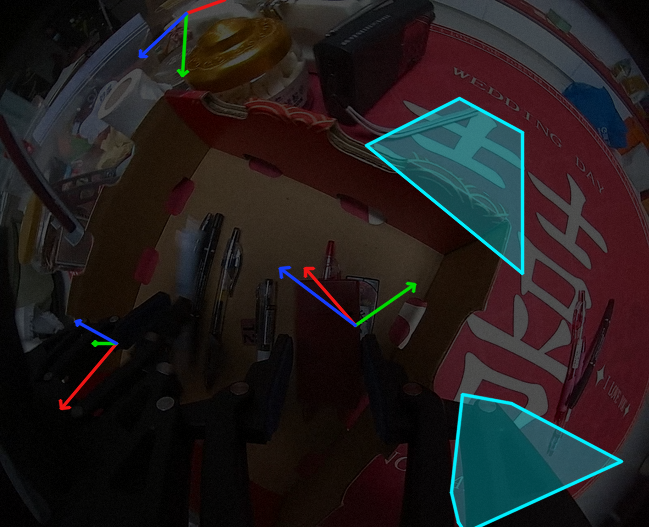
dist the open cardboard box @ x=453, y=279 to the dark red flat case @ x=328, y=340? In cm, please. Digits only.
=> 8
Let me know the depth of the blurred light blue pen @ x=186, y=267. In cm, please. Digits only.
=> 19
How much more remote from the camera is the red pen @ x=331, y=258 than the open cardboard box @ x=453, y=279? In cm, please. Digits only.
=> 4
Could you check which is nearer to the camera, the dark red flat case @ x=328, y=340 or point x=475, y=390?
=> dark red flat case @ x=328, y=340
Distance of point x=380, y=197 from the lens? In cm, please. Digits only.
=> 14
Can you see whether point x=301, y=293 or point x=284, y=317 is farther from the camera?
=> point x=284, y=317
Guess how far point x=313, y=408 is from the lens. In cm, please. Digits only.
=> 17
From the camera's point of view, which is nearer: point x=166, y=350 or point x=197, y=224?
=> point x=166, y=350
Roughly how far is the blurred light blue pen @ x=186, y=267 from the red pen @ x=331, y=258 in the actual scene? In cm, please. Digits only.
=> 12
